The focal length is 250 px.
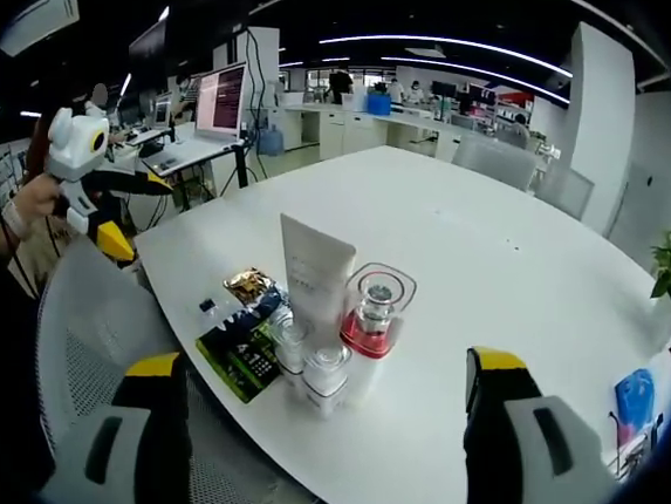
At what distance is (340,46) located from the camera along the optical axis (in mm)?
4383

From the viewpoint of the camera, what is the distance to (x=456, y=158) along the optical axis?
42.79 inches

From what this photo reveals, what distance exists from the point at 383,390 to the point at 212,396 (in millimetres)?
192

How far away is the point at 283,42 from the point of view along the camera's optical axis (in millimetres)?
4139

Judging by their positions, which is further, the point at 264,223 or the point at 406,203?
the point at 406,203

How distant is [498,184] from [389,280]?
99.8cm

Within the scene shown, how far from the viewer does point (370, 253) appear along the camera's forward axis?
43.6cm

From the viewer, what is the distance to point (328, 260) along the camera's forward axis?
0.147m

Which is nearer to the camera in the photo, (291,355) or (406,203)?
(291,355)

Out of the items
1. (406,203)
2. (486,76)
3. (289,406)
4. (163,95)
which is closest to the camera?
(289,406)

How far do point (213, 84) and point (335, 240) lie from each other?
0.809 m

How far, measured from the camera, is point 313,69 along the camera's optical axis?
4676mm

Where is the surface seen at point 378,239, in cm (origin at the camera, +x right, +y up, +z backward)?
(8.4, 2.4, -47.3)

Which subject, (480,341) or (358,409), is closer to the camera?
(358,409)

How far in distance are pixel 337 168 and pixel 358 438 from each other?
78.7cm

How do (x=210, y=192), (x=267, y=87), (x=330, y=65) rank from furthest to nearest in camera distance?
(x=330, y=65), (x=267, y=87), (x=210, y=192)

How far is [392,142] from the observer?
286.3 cm

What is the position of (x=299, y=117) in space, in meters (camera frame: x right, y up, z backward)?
(-0.538, 2.031, -3.322)

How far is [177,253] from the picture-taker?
41.1 cm

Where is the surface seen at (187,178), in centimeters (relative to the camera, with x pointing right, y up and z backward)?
(-151.8, 75.2, -214.1)

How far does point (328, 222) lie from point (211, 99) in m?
0.600

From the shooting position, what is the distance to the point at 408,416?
210 mm

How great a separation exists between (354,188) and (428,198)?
0.691 ft
